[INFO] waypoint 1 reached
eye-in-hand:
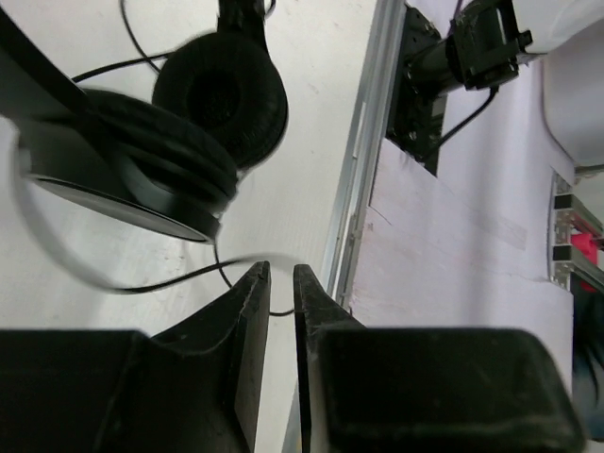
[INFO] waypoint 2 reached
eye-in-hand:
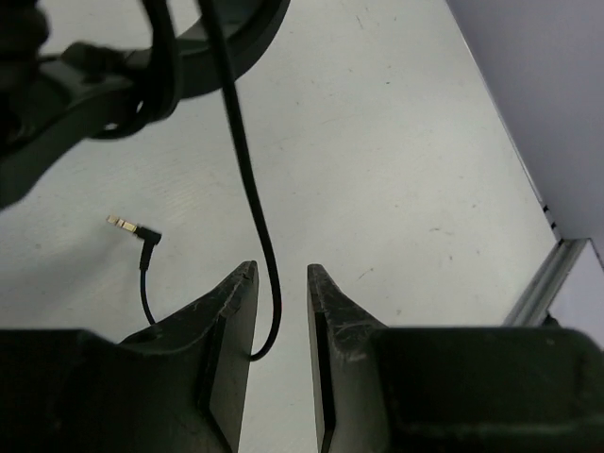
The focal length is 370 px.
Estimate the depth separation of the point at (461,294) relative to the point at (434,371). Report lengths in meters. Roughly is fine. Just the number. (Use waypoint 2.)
0.36
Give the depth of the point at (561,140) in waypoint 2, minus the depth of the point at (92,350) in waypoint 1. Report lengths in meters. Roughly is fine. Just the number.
0.49
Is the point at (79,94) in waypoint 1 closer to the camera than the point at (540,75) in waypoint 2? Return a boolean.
True
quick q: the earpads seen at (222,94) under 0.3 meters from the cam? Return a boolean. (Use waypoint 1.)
True
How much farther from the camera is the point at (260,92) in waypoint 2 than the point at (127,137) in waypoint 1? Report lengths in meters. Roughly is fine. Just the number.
0.19
